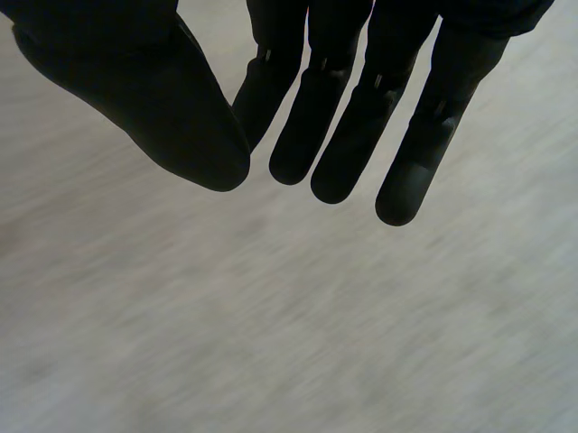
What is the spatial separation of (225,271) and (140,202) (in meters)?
0.158

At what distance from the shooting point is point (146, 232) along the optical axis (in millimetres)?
491

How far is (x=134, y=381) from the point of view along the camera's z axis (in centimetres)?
42.9

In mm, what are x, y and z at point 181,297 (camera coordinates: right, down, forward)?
(-136, 110, 467)

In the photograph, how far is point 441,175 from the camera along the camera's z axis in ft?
1.856

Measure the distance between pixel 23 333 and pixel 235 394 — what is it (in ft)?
0.892

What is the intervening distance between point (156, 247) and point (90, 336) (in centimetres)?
13.5

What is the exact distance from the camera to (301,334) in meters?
0.468

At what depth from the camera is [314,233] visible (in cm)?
51.4

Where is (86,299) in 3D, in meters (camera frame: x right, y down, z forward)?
(-0.257, 0.110, 0.454)

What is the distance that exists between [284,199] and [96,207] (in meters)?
0.265

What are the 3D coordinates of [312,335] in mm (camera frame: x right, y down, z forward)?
(35, 161, 469)

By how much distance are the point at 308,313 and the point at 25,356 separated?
0.351 metres

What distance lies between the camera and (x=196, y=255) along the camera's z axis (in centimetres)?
48.7

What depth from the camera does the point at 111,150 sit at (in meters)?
0.525

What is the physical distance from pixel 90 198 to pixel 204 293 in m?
0.212

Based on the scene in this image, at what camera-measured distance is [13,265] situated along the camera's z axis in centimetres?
45.8

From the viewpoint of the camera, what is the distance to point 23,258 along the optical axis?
46.2 cm
